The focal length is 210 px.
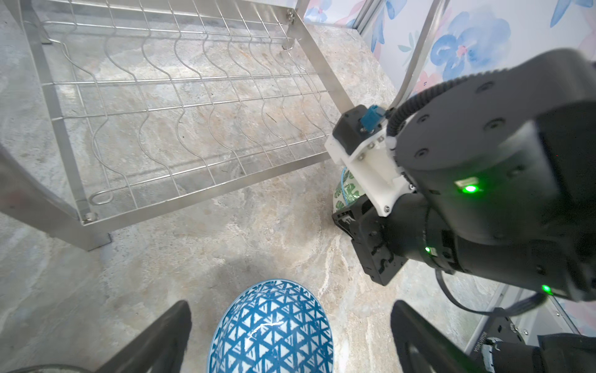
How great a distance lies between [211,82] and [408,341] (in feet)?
1.273

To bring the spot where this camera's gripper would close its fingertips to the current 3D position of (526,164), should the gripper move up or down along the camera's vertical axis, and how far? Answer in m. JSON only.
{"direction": "up", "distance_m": 0.061}

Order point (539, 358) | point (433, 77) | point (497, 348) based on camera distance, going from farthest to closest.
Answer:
point (433, 77)
point (497, 348)
point (539, 358)

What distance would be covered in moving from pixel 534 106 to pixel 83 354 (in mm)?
332

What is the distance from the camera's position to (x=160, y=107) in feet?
0.959

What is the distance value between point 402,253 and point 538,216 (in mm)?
104

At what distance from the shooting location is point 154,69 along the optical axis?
1.022 feet

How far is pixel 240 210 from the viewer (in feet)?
0.924

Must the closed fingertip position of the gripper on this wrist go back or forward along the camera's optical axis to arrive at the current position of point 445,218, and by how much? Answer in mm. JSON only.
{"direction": "forward", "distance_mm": 26}

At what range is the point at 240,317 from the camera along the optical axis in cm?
21.9

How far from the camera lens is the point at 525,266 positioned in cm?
11.8

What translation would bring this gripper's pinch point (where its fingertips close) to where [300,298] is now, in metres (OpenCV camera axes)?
(0.009, 0.058, 0.131)

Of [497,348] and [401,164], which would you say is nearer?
[401,164]

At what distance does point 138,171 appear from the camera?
0.251 m

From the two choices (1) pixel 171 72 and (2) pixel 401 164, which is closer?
(2) pixel 401 164

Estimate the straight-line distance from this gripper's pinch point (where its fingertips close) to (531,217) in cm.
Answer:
11.6

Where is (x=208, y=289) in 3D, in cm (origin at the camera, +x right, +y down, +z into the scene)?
(-9.5, 10.4, 23.4)

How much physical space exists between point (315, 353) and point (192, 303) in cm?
13.9

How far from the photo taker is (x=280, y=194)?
0.315 meters

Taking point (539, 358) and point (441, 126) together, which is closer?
point (441, 126)

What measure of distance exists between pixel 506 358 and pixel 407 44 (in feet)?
2.234

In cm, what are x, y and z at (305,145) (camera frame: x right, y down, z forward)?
(2.1, -7.6, 37.2)

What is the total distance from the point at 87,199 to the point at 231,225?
0.151 meters

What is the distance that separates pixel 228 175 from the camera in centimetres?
29.4

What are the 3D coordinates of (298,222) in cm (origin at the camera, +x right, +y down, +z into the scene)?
(0.7, 4.3, 30.9)

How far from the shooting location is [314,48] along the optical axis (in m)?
0.389

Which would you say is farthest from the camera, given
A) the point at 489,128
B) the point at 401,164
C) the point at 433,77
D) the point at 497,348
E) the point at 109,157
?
the point at 433,77
